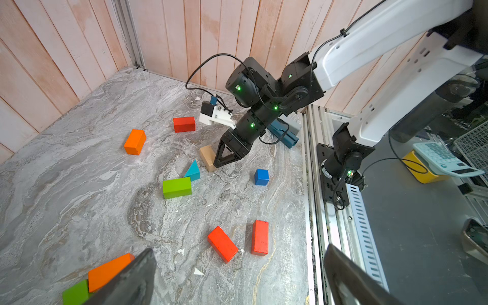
Operator: What is the fingertip distance to the orange block at (108, 272) in cm? Roughly is fine. Number only.
Robot: 31
Operator: What is the fingertip distance to the green block at (75, 293) in cm? Roughly is fine. Number only.
Robot: 33
